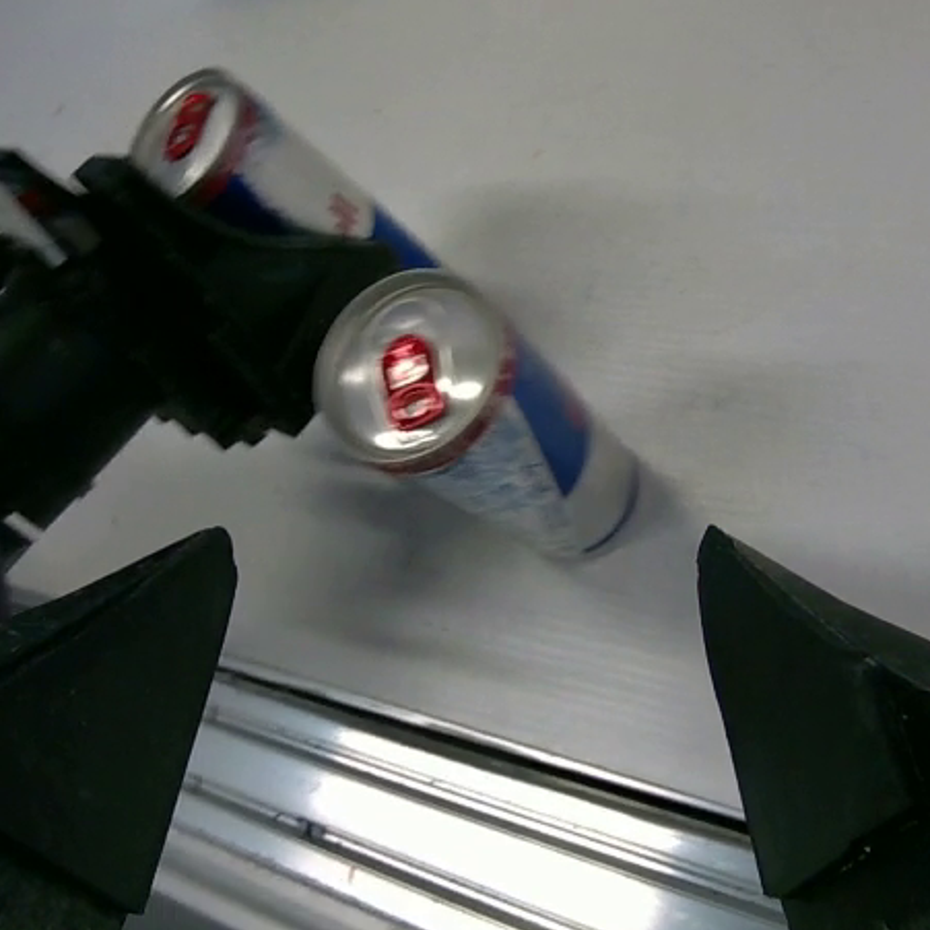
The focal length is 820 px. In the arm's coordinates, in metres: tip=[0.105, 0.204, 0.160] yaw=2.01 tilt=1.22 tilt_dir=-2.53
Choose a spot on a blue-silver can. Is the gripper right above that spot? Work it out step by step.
Blue-silver can: at (429, 386)
Spot straight below the gripper: (672, 630)
Error right in the image ~ -0.022 m
Error up in the image ~ 0.047 m
Image right, in the arm's axes = (cos(yaw), sin(yaw)) = (cos(2.01), sin(2.01)) = (-0.425, 0.905)
Image up, in the arm's axes = (-sin(yaw), cos(yaw)) = (-0.905, -0.425)
Move = error right * image right + error up * image up = -0.022 * (-0.425, 0.905) + 0.047 * (-0.905, -0.425) = (-0.033, -0.040) m
Target = tip + move = (0.105, 0.204) + (-0.033, -0.040) = (0.072, 0.164) m
Length of the move = sqrt((-0.033)**2 + (-0.040)**2) = 0.052 m
Lined up (within 0.02 m)? 0.052 >= 0.02, so no
